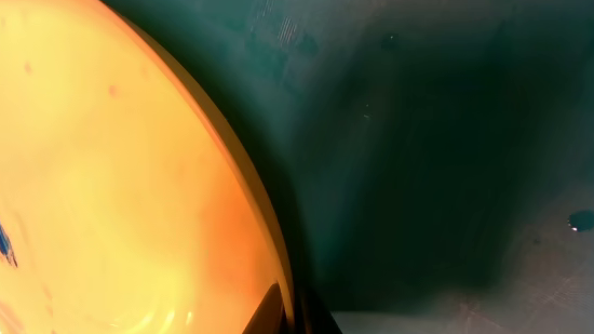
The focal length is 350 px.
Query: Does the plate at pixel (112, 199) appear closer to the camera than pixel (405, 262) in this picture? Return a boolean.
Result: False
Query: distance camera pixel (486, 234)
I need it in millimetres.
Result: 80 mm.
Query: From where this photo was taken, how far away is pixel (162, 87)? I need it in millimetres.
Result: 92 mm.
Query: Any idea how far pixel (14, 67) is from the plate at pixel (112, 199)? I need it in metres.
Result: 0.052 m.
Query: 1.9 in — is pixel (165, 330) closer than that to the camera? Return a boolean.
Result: False
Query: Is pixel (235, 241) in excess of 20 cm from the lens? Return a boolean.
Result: False
